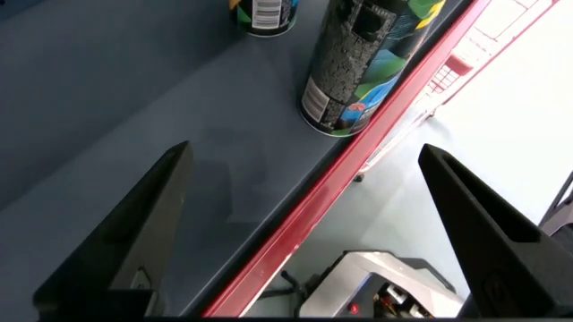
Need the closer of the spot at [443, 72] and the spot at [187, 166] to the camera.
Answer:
the spot at [187, 166]
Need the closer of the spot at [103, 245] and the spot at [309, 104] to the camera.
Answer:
the spot at [103, 245]
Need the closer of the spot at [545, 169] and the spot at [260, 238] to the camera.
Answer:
the spot at [260, 238]
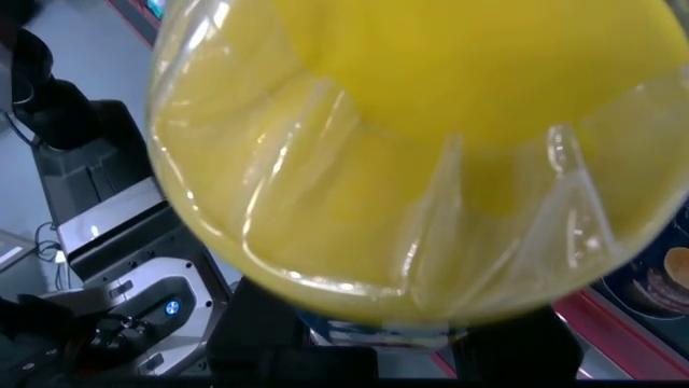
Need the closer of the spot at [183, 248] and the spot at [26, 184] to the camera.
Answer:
the spot at [183, 248]
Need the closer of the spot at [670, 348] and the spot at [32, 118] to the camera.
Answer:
the spot at [670, 348]
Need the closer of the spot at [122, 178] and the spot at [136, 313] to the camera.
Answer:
the spot at [136, 313]
